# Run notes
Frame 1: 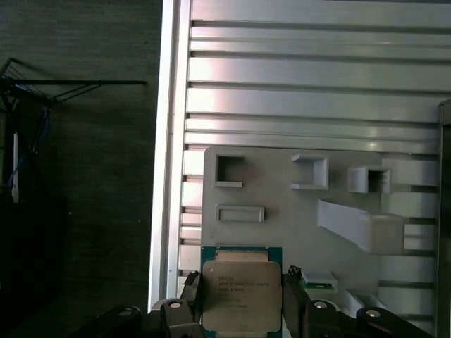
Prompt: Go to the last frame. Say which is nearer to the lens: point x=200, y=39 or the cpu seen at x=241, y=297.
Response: cpu seen at x=241, y=297

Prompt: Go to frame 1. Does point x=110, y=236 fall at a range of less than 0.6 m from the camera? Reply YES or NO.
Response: NO

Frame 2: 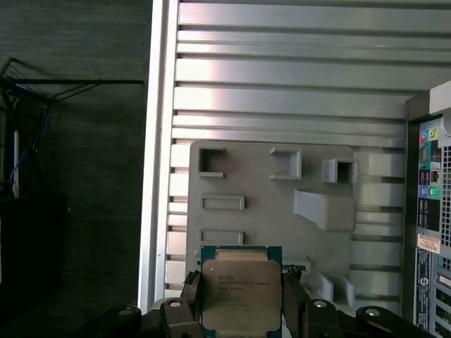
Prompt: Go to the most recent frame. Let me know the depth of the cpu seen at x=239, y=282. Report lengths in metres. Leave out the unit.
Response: 0.152

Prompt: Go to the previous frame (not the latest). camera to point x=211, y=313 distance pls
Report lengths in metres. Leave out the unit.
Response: 0.151

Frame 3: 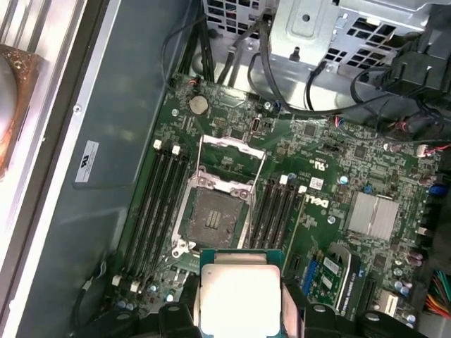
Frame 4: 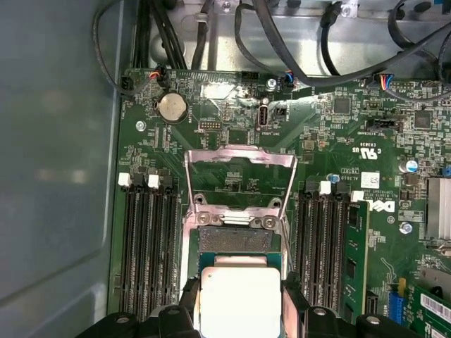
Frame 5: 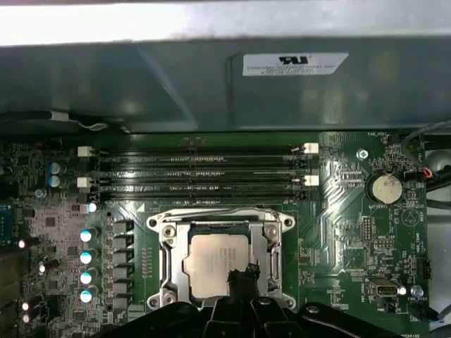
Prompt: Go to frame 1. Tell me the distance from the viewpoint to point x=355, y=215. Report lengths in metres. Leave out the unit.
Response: 0.227

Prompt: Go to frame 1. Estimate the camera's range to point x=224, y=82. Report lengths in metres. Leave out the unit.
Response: 0.354

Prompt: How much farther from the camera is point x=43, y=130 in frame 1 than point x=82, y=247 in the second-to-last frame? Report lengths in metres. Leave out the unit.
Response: 0.974

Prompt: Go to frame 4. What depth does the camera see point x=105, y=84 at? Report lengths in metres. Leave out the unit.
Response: 0.190

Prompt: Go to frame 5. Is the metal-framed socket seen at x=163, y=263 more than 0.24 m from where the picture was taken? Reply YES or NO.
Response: NO

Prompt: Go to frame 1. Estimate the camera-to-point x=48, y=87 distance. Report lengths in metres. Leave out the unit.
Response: 1.156

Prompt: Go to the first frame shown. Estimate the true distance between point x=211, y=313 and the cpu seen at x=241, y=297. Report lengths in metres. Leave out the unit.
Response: 0.019

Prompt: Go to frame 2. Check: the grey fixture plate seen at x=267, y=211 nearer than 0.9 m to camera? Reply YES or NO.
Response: YES

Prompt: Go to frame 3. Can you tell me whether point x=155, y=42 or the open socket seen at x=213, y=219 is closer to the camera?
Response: point x=155, y=42

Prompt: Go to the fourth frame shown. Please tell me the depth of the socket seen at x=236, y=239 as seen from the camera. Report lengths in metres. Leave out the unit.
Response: 0.197

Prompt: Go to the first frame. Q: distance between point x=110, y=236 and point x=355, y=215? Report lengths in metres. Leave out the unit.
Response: 1.156

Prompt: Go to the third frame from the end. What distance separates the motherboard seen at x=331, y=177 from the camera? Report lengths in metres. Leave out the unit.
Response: 0.300

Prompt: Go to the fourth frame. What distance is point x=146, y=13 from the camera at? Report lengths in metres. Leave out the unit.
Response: 0.225

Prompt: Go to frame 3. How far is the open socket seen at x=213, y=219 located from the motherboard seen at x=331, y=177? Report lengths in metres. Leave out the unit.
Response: 0.135

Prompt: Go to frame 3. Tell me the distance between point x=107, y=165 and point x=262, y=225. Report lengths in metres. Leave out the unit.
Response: 0.164

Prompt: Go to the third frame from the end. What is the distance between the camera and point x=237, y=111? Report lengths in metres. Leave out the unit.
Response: 0.306

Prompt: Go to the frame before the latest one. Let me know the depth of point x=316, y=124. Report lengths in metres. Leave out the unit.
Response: 0.204

